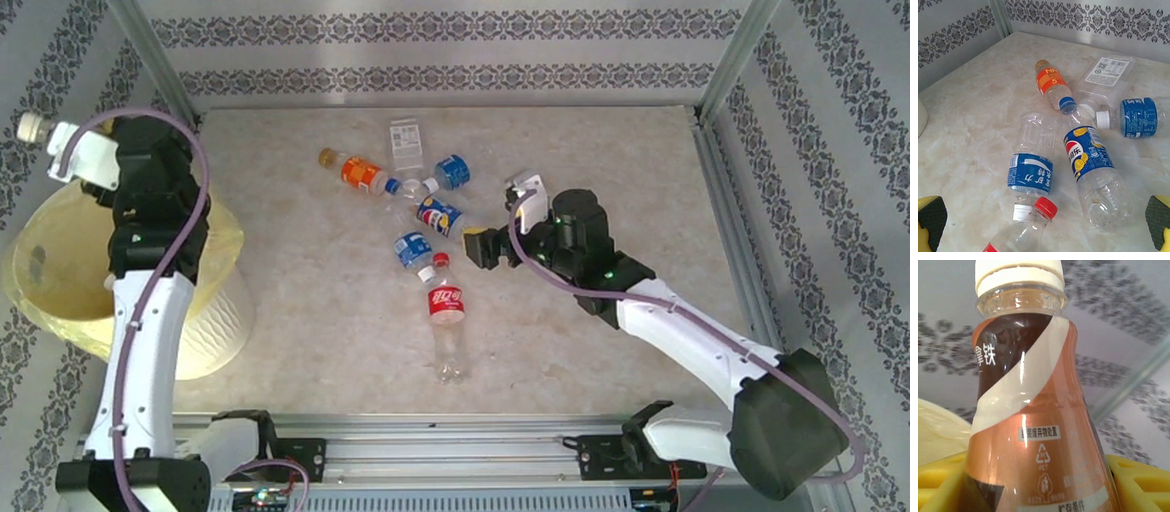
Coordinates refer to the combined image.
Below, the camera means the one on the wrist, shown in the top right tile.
[request] State whether the blue-and-yellow-label bottle at (1087, 156) appears left or right of the gripper. Tell me briefly.
[reply] Going by the photo, right.
[request] Checking alignment with the orange-label bottle at (1050, 79): does the arm go left or right? Tell me briefly.
[reply] Pretty sure it's right.
[request] What's the remaining forward stroke to the orange-label bottle at (1050, 79)? Answer in cm. Tell me briefly.
[reply] Looks like 34.1cm.
[request] Please report the distance between the lens and the blue-and-yellow-label bottle at (1087, 156). Answer in cm. Tell me briefly.
[reply] It's roughly 27.9cm from the lens.
